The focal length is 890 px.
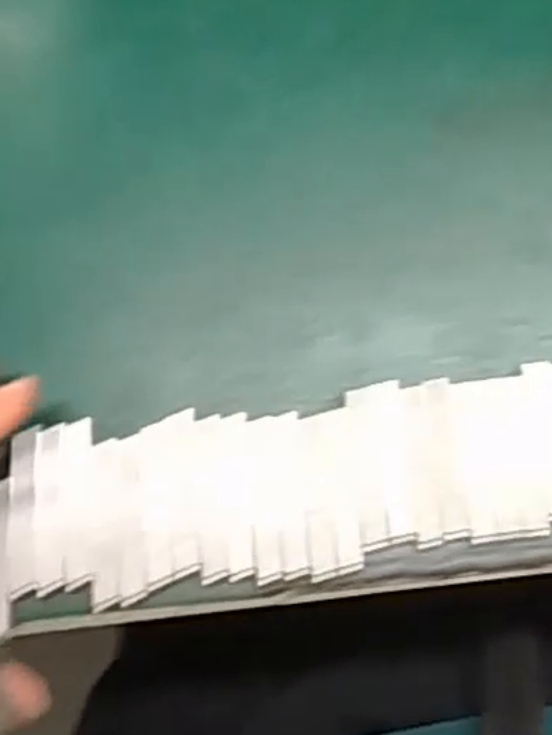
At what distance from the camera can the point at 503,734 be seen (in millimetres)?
361

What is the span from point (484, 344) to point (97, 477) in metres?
0.126

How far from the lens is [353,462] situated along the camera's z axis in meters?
0.267

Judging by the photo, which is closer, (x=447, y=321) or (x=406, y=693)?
(x=447, y=321)

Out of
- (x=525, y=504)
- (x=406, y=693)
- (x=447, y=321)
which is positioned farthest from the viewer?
(x=406, y=693)

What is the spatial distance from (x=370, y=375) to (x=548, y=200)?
8.5 centimetres

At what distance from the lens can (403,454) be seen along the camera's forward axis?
0.265m

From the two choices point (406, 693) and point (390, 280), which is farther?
point (406, 693)

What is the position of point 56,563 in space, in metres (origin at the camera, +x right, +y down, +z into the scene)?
(-0.063, 0.057, 0.272)

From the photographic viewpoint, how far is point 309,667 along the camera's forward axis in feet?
1.509

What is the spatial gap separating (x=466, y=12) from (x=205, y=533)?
198 mm

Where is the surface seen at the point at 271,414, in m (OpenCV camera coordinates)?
(-0.001, 0.014, 0.275)

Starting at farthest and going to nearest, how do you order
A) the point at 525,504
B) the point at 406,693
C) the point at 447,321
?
the point at 406,693 > the point at 447,321 > the point at 525,504

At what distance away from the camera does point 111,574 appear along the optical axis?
26.9 centimetres

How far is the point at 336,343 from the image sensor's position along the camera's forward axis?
282mm

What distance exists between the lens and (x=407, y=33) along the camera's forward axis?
11.93 inches

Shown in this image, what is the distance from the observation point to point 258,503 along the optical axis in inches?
10.55

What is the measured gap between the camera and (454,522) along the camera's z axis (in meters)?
0.259

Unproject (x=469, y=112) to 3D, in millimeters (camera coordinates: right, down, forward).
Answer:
(67, -88, 294)

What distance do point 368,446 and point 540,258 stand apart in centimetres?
8.5

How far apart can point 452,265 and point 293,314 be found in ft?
0.182

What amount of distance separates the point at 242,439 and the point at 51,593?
7.0cm
